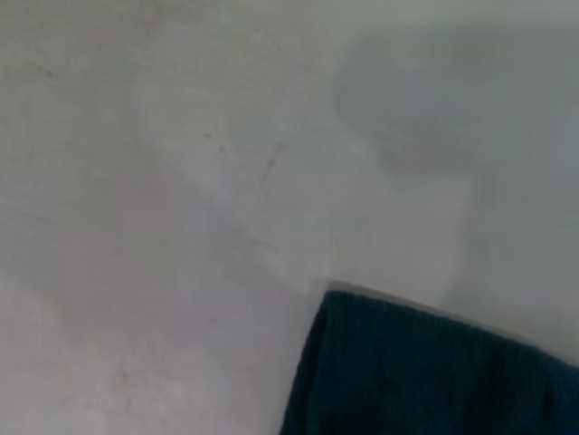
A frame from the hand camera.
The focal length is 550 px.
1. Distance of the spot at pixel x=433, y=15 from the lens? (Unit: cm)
20.5 cm
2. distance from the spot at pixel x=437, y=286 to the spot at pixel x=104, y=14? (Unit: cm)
15.2 cm
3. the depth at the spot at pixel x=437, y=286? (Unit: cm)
20.5 cm
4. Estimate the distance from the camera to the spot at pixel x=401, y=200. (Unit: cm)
20.3 cm
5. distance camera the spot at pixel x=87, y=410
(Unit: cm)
19.2 cm
